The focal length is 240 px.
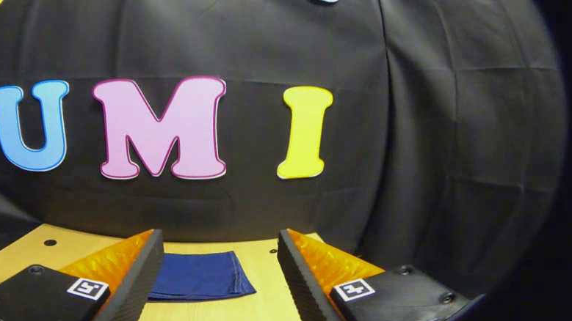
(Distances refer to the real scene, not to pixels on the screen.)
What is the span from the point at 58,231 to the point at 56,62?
757mm

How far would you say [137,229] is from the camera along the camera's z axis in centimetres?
66.0

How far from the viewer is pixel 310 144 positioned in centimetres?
72.5

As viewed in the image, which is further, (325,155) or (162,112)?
(325,155)

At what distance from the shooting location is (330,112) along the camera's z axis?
72.2cm

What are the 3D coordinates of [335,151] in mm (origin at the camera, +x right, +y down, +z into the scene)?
(167, -30, 773)

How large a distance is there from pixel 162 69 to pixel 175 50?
2.68 inches

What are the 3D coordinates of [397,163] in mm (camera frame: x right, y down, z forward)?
(422, 28, 817)

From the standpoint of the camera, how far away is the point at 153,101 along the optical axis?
0.522 m

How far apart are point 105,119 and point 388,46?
1.010 metres

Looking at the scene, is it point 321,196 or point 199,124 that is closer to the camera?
point 199,124

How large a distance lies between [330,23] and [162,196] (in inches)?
32.00

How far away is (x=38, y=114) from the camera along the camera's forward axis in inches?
15.25

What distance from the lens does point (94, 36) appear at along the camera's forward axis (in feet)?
1.272

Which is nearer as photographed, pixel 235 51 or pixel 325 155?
pixel 235 51

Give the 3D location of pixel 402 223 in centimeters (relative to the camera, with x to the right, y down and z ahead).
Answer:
(46.1, 27.9, 80.8)

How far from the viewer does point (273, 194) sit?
750mm

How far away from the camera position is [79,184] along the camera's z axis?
1.708 feet

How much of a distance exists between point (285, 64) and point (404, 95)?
470 millimetres

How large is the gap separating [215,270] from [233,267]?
0.055 meters

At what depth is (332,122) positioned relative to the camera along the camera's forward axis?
2.414ft
